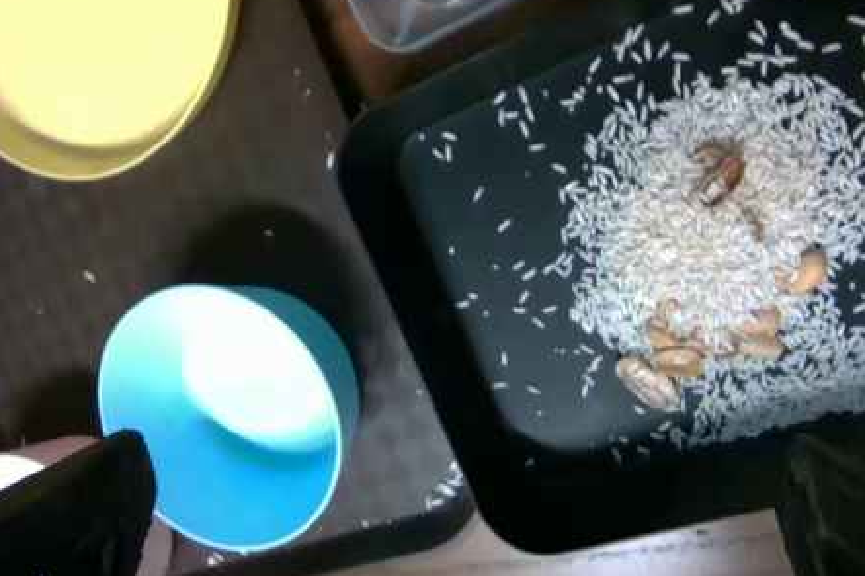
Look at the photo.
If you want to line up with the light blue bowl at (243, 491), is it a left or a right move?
Left, that's it.

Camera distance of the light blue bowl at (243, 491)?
12.0 inches from the camera.

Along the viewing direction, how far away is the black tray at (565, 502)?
It's roughly 10.8 inches from the lens.

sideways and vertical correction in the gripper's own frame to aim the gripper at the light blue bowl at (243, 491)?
To center the light blue bowl at (243, 491) on the tool axis, the gripper moves 4.1 inches to the left and 6.2 inches down.

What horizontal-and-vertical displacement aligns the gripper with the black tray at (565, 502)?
You'd go 1.8 inches to the right and 5.5 inches down.

